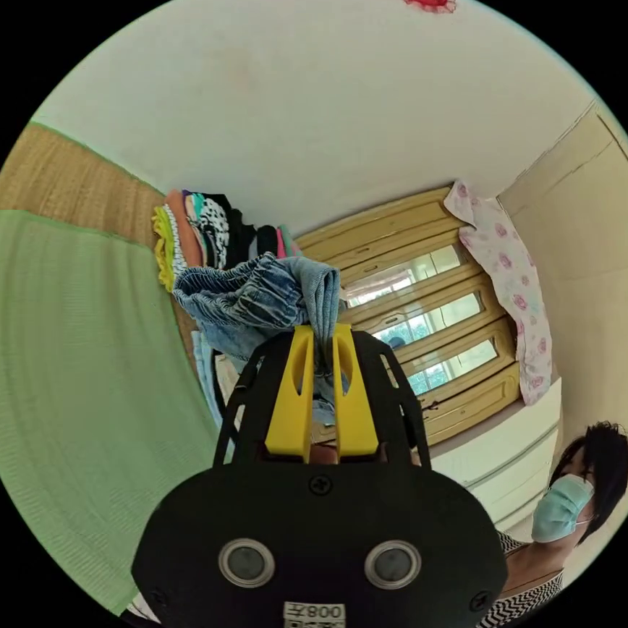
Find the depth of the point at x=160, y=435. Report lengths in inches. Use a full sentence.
The range from the camera to the point at x=160, y=435 is 13.0 inches.
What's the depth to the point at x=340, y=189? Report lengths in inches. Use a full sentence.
From the viewpoint of this photo, the point at x=340, y=189 is 41.5 inches away.
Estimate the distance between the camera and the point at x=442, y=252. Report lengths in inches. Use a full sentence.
From the viewpoint of this photo, the point at x=442, y=252 is 46.9 inches away.
